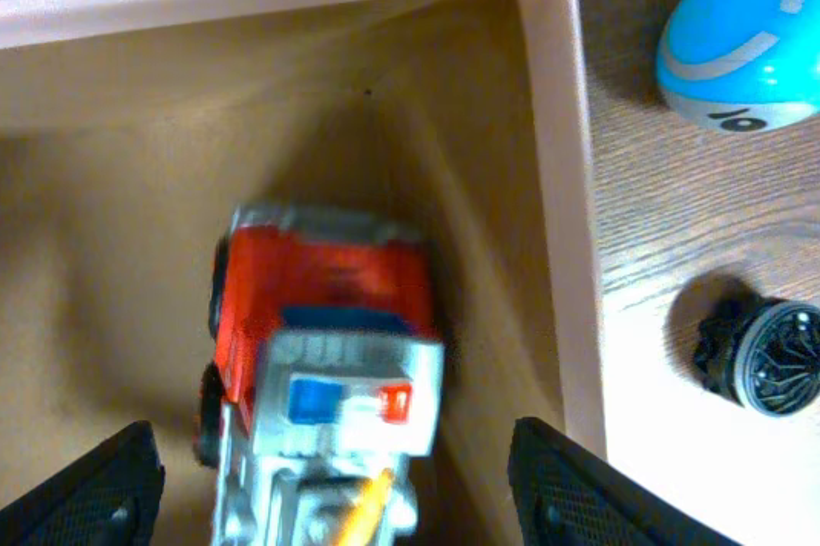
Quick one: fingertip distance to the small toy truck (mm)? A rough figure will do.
13 mm.
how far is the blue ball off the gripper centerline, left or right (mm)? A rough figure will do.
130 mm right, approximately.
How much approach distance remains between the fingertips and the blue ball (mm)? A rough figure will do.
Still 101 mm.
